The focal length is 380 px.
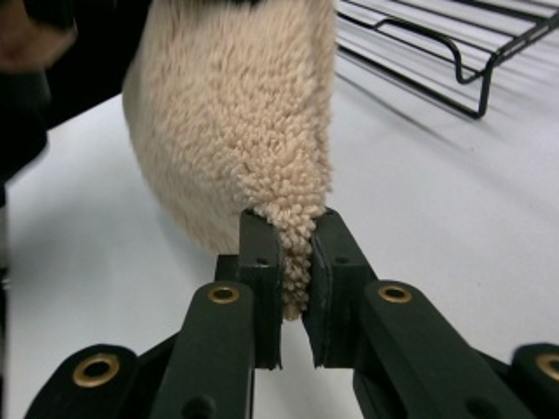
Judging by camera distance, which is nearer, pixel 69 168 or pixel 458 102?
pixel 458 102

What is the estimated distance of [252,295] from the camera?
2.71 inches

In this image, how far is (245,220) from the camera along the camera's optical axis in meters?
0.097

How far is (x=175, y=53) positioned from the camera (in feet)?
0.362

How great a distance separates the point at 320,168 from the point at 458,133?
0.177m

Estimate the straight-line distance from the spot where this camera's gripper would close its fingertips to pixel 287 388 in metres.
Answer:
0.090

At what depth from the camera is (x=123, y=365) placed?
0.176ft

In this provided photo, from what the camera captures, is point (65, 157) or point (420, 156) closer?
point (420, 156)

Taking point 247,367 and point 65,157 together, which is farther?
point 65,157

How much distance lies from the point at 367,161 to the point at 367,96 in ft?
0.225

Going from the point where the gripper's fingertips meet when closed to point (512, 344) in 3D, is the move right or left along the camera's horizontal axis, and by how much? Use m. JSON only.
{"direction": "right", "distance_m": 0.093}

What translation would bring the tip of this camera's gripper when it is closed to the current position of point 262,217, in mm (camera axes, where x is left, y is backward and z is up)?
(6, 14, 6)

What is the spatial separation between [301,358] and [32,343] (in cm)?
16.5

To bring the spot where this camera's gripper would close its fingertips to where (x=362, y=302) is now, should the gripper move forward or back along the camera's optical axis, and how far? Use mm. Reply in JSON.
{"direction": "back", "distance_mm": 42}

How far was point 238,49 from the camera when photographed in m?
0.098

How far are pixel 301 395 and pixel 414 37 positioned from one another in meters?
0.290

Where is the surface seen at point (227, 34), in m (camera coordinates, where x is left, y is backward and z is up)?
(0.014, -0.099, 0.046)

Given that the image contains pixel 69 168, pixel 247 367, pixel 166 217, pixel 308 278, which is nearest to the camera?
pixel 247 367

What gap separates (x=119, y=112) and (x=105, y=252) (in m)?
0.179

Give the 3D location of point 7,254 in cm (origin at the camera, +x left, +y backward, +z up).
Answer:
(21.0, -27.7, -3.4)

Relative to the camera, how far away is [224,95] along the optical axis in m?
0.100

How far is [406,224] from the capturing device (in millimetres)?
208

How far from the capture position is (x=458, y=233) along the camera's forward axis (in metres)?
0.197

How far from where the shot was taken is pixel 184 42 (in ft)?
0.354

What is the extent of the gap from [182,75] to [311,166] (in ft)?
0.161

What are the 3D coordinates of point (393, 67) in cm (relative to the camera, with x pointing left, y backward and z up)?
(-8.9, -30.1, 11.1)

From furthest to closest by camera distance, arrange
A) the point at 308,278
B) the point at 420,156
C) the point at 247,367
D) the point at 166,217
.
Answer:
the point at 166,217 → the point at 420,156 → the point at 308,278 → the point at 247,367
